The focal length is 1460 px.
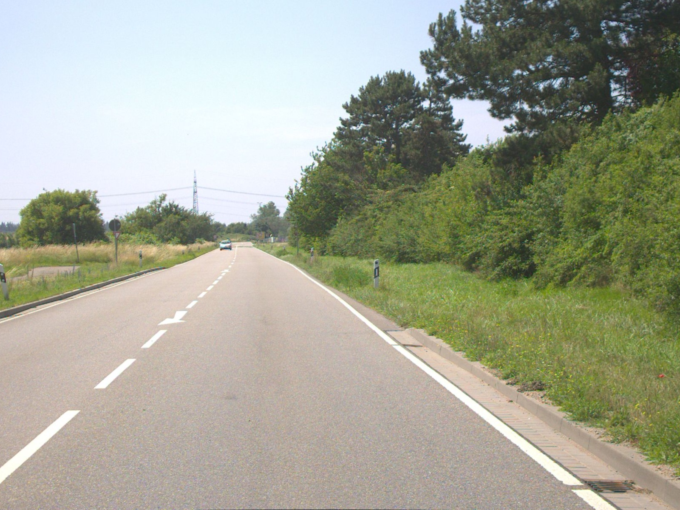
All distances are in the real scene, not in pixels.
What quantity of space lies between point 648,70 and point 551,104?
5.64 m

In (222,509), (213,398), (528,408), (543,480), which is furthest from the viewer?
(213,398)

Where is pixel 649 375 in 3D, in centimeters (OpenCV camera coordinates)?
(320, 123, 1510)

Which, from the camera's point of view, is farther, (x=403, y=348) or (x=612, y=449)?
(x=403, y=348)

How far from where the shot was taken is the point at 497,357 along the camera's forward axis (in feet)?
55.2

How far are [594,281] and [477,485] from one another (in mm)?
23281

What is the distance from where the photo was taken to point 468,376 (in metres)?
16.3

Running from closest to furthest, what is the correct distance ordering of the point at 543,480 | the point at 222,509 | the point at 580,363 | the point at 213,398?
the point at 222,509, the point at 543,480, the point at 213,398, the point at 580,363

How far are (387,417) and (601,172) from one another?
2313 centimetres

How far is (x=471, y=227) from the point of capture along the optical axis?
162 ft

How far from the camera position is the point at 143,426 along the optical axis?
12031 mm

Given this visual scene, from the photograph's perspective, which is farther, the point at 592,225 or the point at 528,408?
the point at 592,225

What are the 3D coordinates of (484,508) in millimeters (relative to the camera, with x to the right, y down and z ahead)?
(830, 1446, 8377)

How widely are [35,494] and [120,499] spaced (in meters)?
0.59

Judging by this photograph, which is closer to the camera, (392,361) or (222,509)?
(222,509)

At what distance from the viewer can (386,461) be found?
1018cm

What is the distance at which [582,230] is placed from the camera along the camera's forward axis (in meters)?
34.4

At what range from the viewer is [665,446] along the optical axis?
9.58m

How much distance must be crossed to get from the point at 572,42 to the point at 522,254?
668 centimetres

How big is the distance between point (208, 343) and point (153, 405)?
25.8 ft

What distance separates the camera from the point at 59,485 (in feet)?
30.2

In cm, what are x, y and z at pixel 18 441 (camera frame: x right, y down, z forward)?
(-249, 143, 1121)

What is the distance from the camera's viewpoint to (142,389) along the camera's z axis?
15.0 meters
